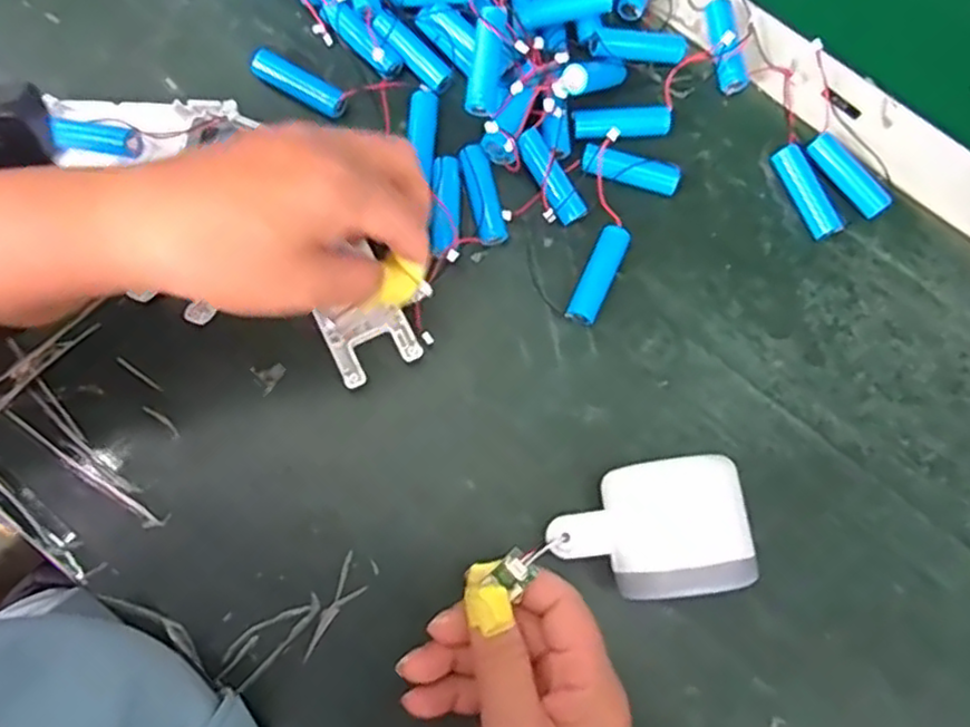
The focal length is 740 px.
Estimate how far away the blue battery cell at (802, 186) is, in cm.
38.4
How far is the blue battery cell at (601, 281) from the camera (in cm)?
37.1
